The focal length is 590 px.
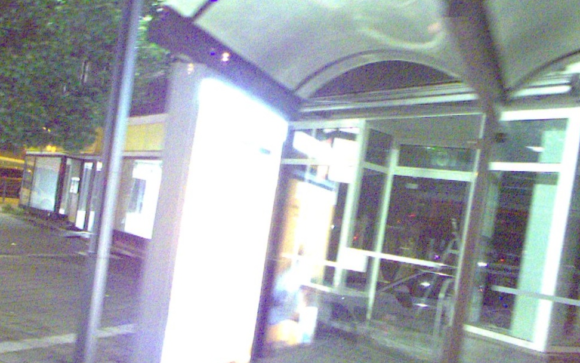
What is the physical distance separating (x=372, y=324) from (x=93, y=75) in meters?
5.28

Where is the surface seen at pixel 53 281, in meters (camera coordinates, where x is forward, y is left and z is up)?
(8.98, 3.81, -1.54)

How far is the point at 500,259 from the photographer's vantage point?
3923 millimetres

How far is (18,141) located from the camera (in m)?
6.24

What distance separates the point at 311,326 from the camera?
8373 mm

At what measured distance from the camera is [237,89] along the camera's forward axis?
3.81 meters

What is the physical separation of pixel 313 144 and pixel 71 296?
4475mm

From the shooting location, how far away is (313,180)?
996cm

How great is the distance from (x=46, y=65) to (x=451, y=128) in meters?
5.17

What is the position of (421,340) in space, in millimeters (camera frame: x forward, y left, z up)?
(8144, -1744, -2069)

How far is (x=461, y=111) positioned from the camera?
312 inches

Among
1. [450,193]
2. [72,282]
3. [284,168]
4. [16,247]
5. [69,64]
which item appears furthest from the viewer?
[450,193]

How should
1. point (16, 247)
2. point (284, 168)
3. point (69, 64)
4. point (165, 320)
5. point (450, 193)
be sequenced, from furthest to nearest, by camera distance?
point (450, 193), point (16, 247), point (165, 320), point (69, 64), point (284, 168)

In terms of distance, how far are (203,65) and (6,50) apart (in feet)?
10.2

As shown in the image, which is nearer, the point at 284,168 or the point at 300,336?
the point at 284,168

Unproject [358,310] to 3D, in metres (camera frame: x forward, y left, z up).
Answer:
(9.17, -1.02, -1.91)

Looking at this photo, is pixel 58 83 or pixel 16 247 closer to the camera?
pixel 58 83

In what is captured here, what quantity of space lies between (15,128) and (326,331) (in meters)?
4.88

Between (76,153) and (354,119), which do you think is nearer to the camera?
(76,153)

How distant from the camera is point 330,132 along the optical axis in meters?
9.95

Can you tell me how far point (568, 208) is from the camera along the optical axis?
6738 mm

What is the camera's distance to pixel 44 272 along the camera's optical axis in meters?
9.71

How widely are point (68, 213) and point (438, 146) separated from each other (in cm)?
1340
